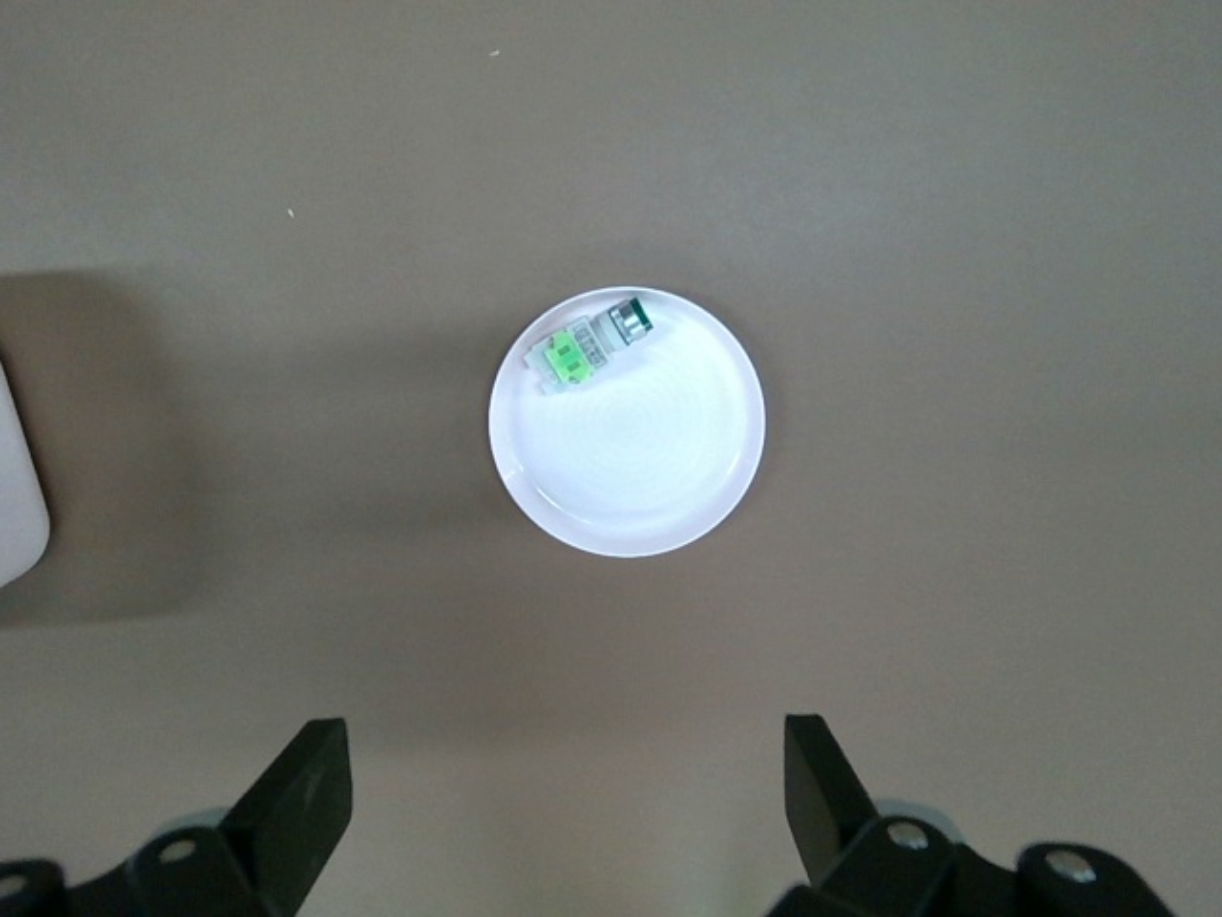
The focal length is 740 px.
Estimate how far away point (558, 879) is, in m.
0.612
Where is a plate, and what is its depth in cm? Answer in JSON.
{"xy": [631, 463], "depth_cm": 51.7}
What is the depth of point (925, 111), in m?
0.456
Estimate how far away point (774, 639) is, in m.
0.550
